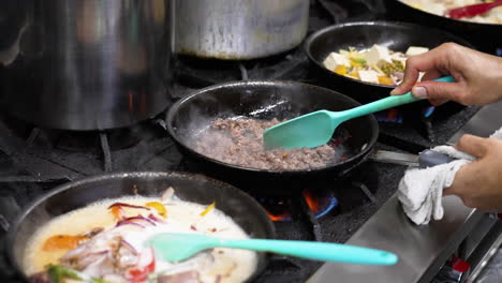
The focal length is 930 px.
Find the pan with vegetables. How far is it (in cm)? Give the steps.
Position in the image: (369, 56)
Opposite edges: (311, 64), (468, 43)
Size in the image = √((468 - 311)² + (64 - 43)²) = 158 px
Physical size ≈ 25.8 cm
Distance from the camera = focal length × physical size / size in the image = 930 × 25.8 / 158 = 151.9 cm
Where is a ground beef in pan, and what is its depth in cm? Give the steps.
Position in the image: (251, 147)
Opposite edges: (197, 136), (331, 160)
Size in the image = √((331 - 197)² + (160 - 136)²) = 136 px
Physical size ≈ 17.8 cm
Distance from the camera = focal length × physical size / size in the image = 930 × 17.8 / 136 = 121.7 cm
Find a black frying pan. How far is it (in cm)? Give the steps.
Position in the image: (268, 109)
Opposite edges: (167, 116), (378, 129)
Size in the image = √((378 - 167)² + (129 - 116)²) = 211 px
Physical size ≈ 29.0 cm
Distance from the camera = focal length × physical size / size in the image = 930 × 29.0 / 211 = 127.8 cm
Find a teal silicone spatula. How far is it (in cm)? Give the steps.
Position in the image: (286, 248)
Opposite edges: (145, 243), (396, 256)
Size in the image = √((396 - 145)² + (256 - 243)²) = 251 px
Physical size ≈ 25.4 cm
Distance from the camera = focal length × physical size / size in the image = 930 × 25.4 / 251 = 94.1 cm
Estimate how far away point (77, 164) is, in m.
1.176
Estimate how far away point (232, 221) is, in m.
1.047
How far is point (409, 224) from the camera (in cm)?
113.6
